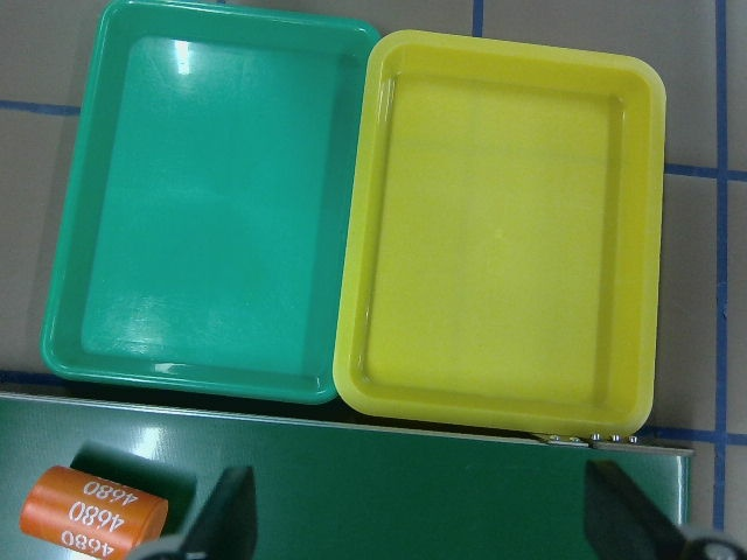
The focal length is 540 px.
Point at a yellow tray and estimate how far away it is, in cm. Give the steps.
Pixel: (502, 274)
Endpoints: (488, 426), (528, 45)
Size in pixels = √((528 - 488)² + (426 - 45)²) = 383 px
True size ≈ 32.9 cm
Depth = focal length · true size / size in pixels = 540 · 32.9 / 383 = 46.4 cm
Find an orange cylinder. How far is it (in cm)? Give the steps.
Pixel: (99, 518)
Endpoints: (29, 494), (156, 537)
Size in pixels = √((156 - 29)² + (537 - 494)²) = 134 px
True size ≈ 8.9 cm
Depth = focal length · true size / size in pixels = 540 · 8.9 / 134 = 35.9 cm
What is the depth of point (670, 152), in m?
0.496
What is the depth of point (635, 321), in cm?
45.1
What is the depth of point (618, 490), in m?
0.126
